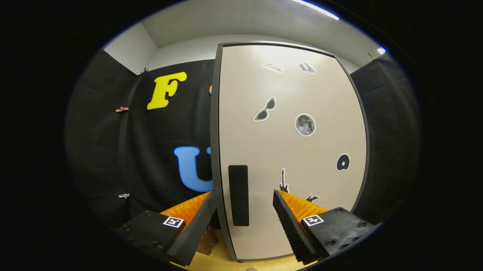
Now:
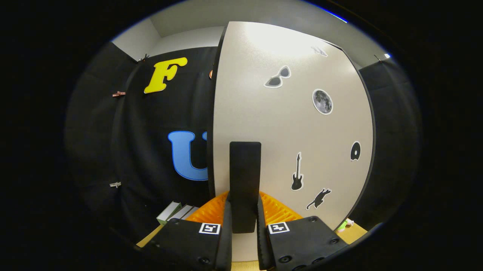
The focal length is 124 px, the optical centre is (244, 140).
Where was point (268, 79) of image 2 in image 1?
[257, 114]
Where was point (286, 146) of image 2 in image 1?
[276, 167]
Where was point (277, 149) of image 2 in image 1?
[268, 170]
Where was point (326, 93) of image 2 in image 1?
[309, 115]
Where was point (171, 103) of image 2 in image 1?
[174, 119]
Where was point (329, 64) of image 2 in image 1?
[319, 83]
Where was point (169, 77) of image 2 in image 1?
[170, 93]
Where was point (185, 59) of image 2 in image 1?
[184, 74]
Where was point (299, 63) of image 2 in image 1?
[285, 90]
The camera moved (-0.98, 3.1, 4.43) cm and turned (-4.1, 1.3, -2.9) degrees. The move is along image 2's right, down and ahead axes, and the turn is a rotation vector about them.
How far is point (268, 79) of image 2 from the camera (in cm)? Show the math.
In image 1: (257, 114)
Lens distortion: too large to triangulate
Estimated depth ≈ 15.6 cm
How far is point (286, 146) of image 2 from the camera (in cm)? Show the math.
In image 1: (276, 167)
Lens distortion: too large to triangulate
Estimated depth ≈ 16.0 cm
